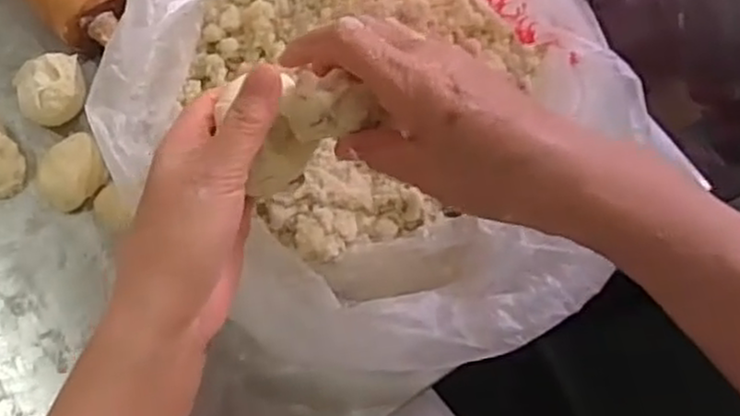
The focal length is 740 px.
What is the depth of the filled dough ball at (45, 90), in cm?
49.8
